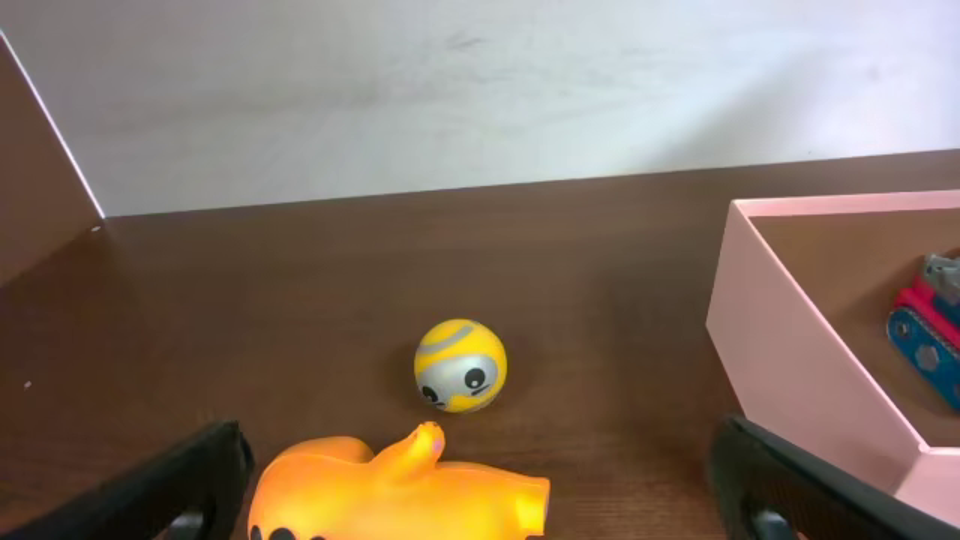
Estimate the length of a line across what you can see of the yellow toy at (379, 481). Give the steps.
True size ≈ 13.2 cm
Edge pixels: (260, 481), (548, 481)
Size in pixels = 548 - 260 = 288 px
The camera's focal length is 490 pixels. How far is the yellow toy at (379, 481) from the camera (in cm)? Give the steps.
Distance = focal length · true size / size in pixels = 490 · 13.2 / 288 = 22.5 cm
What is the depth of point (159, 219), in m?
0.64
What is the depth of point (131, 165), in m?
0.63
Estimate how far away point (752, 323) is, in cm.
28.4
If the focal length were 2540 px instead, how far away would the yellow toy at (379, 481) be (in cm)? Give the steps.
Distance = focal length · true size / size in pixels = 2540 · 13.2 / 288 = 116.4 cm
